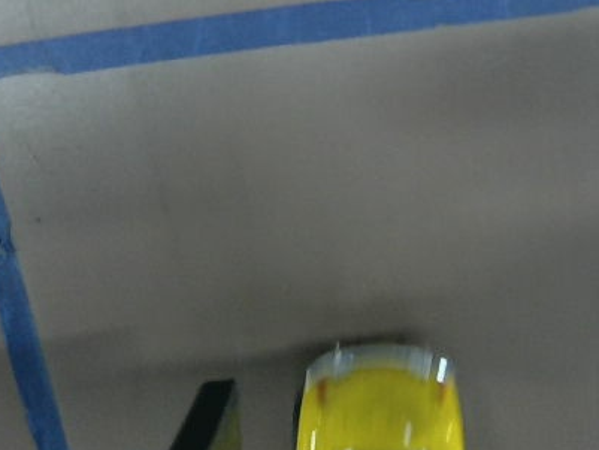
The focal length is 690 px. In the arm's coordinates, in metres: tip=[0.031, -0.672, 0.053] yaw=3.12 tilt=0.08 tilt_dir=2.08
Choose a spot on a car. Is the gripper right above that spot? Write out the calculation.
Car: at (381, 437)
Where the gripper would land: (401, 314)
Error right in the picture ≈ -0.009 m
Error up in the picture ≈ -0.017 m
Picture right, in the arm's axes = (cos(yaw), sin(yaw)) = (cos(3.12), sin(3.12)) = (-1.000, 0.022)
Picture up, in the arm's axes = (-sin(yaw), cos(yaw)) = (-0.022, -1.000)
Move = error right × picture right + error up × picture up = -0.009 × (-1.000, 0.022) + (-0.017) × (-0.022, -1.000) = (0.009, 0.017) m
Goal = tip + move = (0.031, -0.672) + (0.009, 0.017) = (0.040, -0.655) m
Length of the move = √(0.009² + 0.017²) = 0.019 m
Lined up (within 0.02 m)? 0.019 < 0.02, so yes
